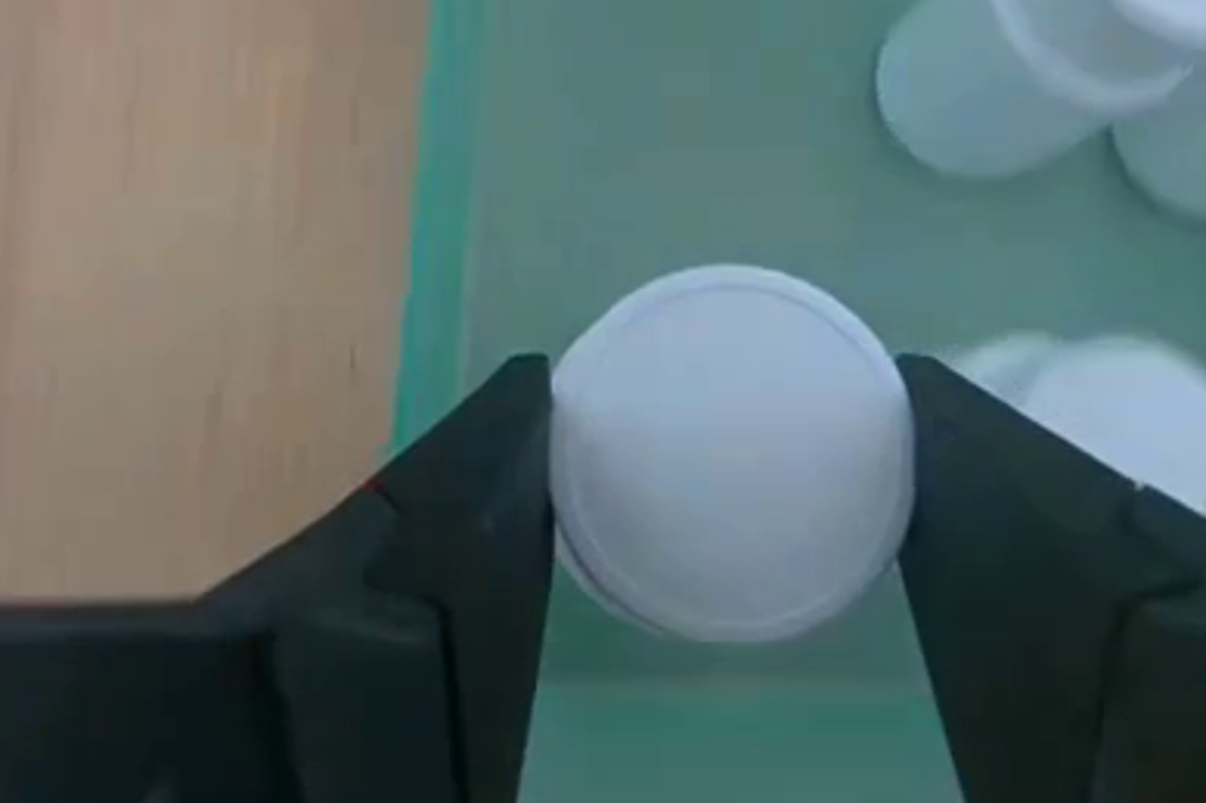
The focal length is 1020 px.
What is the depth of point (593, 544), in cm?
9.1
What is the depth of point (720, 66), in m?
0.206
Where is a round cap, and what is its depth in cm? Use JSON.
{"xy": [730, 432], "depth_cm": 9.3}
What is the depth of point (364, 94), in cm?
19.4
